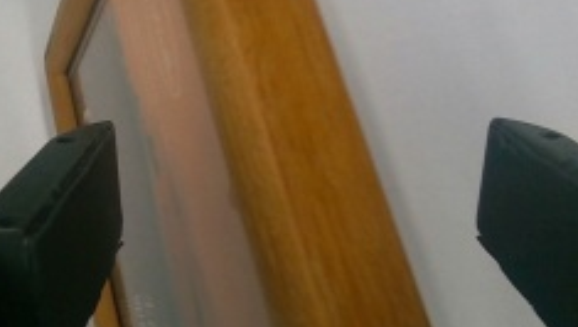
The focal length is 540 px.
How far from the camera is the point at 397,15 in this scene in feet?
0.719

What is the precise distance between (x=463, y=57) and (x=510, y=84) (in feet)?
0.070

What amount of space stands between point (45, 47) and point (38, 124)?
0.029m

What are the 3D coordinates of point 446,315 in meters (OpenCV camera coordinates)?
(0.055, 0.053, 0.197)

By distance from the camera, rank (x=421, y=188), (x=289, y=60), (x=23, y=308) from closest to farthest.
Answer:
(x=23, y=308) → (x=289, y=60) → (x=421, y=188)

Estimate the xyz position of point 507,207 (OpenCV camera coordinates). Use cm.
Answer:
(3.6, 0.7, 9.3)

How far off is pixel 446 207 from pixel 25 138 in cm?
15.7

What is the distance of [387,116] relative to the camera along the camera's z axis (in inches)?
8.26

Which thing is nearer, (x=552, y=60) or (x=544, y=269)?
(x=544, y=269)

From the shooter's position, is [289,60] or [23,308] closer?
[23,308]

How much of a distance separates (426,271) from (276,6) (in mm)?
137

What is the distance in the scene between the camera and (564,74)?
0.733 feet

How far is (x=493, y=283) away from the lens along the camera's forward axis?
0.202 meters

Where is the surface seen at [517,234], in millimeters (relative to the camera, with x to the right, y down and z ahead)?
(37, 11, 91)

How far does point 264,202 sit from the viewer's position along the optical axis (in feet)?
0.276

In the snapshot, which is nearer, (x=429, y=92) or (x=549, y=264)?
(x=549, y=264)

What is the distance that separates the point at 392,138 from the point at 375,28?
0.047m

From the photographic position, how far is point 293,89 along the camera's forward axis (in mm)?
87

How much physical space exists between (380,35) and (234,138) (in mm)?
146

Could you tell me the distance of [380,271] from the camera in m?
0.083

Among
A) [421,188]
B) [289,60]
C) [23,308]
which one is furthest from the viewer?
[421,188]

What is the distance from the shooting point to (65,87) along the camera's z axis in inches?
7.23

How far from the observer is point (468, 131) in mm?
213
